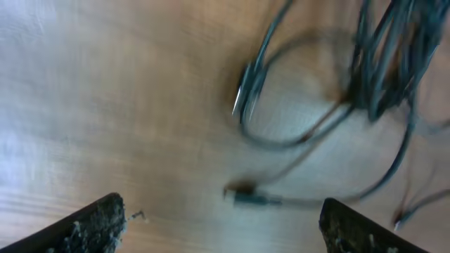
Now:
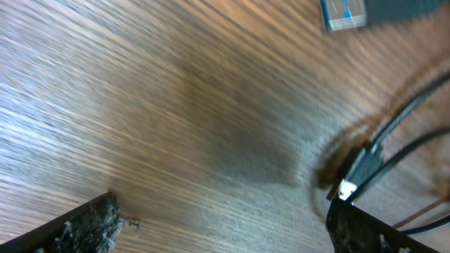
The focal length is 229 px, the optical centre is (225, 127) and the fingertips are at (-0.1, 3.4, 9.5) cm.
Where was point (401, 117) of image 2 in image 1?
[271, 32]
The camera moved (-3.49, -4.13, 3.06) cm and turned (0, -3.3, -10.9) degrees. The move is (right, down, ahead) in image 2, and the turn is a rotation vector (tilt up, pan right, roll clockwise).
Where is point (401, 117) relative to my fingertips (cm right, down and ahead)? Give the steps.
Match in image 1: (271, 32)
Lens distortion: small
Without the rotation = (271, 32) rotated by (0, 3.3, 10.9) degrees = (302, 42)
Parallax in x = 302 − 401 = -99 px
Pixels from centre = 302 − 225 = 77 px
Depth = (focal length × move right − pixels from centre × move ahead) ÷ parallax = (229 × (-3.49) − 77 × 3.06) ÷ (-99) = (-799.21 − 235.62) ÷ (-99) = -1034.83 ÷ (-99) = 10.5 cm
Right of the camera = (x − centre x) × depth ÷ focal length = (401 − 225) × 10.5 ÷ 229 = 8.1 cm
Down from the camera = (y − centre y) × depth ÷ focal length = (117 − 127) × 10.5 ÷ 229 = -0.5 cm
From the fingertips = (right, down, depth) − fingertips = (8.1, -0.5, 10.5) − (-0.1, 3.4, 9.5) = (8.2, -3.9, 1.0) cm
Between the fingers? no
